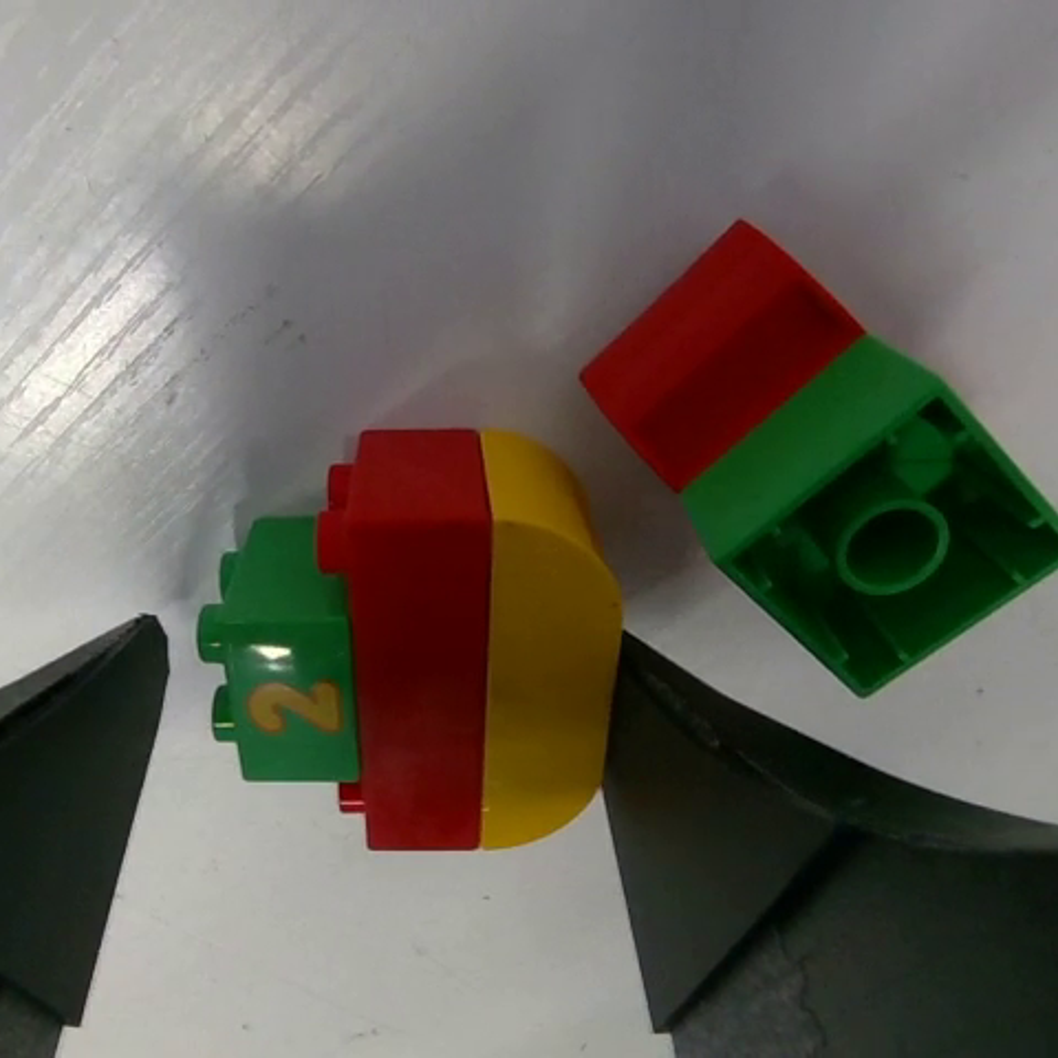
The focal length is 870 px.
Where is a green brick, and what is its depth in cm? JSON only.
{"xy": [873, 516], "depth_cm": 10.8}
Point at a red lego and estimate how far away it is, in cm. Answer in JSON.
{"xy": [746, 329], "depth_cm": 11.4}
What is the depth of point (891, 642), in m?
0.110
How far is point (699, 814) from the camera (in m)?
0.092
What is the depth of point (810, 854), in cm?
6.7
